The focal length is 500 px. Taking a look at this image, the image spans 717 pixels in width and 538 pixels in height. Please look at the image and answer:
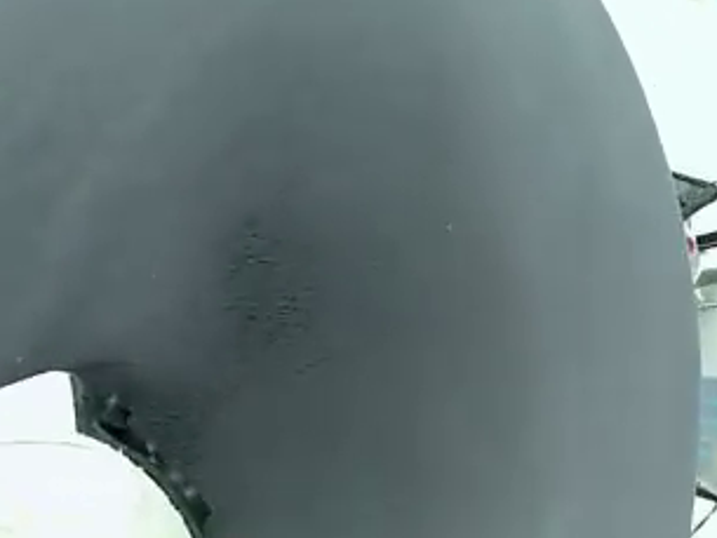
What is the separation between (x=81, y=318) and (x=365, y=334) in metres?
0.113

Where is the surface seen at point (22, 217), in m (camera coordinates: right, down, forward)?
(-0.133, -0.027, 0.168)

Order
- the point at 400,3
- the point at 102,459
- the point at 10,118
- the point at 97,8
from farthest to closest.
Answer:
the point at 400,3
the point at 97,8
the point at 10,118
the point at 102,459

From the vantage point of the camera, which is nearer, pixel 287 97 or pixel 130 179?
pixel 130 179

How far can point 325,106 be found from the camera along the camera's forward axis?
21.2cm

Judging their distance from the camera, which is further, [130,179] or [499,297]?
[499,297]

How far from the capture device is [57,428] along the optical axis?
9.6 centimetres

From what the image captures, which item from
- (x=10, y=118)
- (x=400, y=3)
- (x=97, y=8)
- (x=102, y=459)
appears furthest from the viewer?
(x=400, y=3)

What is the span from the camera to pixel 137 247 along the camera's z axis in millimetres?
180

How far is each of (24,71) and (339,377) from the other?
196 millimetres

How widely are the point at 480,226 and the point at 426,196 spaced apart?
2.8 centimetres

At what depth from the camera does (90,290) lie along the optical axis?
17.2 centimetres

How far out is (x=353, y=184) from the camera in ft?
0.683

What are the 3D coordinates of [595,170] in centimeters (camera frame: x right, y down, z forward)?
(13.5, -5.8, 25.2)

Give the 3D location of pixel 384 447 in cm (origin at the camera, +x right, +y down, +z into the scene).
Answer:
(1.3, 7.1, 19.4)

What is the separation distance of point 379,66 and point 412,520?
201 millimetres

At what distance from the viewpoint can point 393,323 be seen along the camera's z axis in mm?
203

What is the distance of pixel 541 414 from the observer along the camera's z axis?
21.7cm

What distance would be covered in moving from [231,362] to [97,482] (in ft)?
0.360

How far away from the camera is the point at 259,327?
0.187 metres

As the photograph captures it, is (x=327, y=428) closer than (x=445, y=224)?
Yes

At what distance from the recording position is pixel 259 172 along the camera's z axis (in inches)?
7.80

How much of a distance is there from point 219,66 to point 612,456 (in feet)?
0.877
